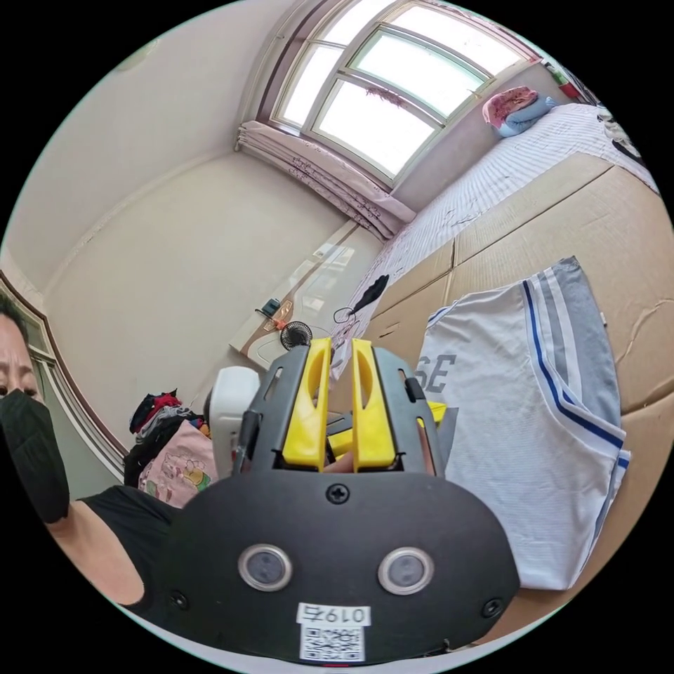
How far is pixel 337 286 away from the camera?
2.263 m

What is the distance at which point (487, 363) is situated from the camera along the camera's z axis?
0.317m

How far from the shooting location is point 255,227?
2.203 m

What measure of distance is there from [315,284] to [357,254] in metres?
0.876

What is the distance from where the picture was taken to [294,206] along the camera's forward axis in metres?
2.549

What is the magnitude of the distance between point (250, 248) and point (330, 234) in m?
1.174

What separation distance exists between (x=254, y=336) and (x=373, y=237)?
2342mm

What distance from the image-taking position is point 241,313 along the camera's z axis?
1.882 metres

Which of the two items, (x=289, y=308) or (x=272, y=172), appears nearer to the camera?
(x=289, y=308)

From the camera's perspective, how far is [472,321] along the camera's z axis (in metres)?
0.404

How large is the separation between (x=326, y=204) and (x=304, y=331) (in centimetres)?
257.9

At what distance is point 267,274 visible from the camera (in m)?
2.107

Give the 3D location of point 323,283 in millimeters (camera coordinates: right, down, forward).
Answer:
(-187, -689, 2219)

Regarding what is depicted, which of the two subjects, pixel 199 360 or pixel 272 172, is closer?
pixel 199 360

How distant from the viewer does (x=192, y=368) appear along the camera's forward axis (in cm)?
158.5

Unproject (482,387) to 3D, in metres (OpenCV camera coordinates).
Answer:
(0.263, 0.081, 0.301)

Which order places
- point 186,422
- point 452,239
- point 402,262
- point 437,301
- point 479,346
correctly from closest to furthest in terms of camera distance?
point 479,346, point 437,301, point 452,239, point 186,422, point 402,262

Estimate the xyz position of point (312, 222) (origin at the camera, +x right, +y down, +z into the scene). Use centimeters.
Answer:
(-40.4, -177.7, 258.3)

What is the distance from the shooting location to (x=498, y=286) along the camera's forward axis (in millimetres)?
410

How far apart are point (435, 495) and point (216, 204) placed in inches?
130.49

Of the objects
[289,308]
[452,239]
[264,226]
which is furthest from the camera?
[264,226]

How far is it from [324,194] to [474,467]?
144.30 inches

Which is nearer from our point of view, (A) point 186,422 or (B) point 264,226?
(A) point 186,422
